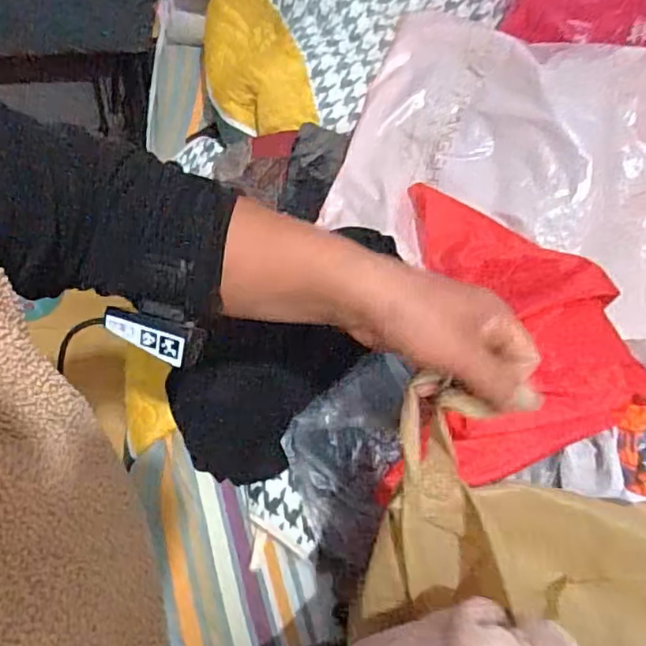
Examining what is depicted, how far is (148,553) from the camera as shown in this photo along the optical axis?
1.036 ft

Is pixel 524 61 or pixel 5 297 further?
pixel 524 61

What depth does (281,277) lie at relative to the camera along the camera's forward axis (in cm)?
37.2

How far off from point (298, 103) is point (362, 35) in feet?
0.415

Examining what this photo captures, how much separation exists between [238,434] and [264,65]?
0.503 metres

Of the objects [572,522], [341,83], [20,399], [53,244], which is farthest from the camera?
[341,83]

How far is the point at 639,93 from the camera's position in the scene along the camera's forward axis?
74.4 cm

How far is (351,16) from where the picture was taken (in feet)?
2.687

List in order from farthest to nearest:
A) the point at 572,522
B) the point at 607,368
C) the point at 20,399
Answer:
the point at 607,368 → the point at 572,522 → the point at 20,399

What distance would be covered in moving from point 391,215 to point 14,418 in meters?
0.577

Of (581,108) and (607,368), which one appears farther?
(581,108)

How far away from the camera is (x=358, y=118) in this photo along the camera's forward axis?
0.805 m

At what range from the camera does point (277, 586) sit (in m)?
0.601

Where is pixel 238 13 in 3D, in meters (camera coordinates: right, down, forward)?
(-0.133, -0.468, 0.887)

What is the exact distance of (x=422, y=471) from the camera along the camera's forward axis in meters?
0.421

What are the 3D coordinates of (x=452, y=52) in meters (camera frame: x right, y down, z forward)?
(0.151, -0.338, 0.787)

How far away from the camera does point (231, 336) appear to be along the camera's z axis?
627mm

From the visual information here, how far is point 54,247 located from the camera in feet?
1.259

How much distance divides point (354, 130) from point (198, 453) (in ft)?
1.501

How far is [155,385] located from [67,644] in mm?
472

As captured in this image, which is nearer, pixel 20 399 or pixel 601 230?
pixel 20 399

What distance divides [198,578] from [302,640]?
4.50 inches

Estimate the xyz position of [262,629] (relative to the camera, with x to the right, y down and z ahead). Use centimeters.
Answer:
(-6.3, 29.6, 57.6)
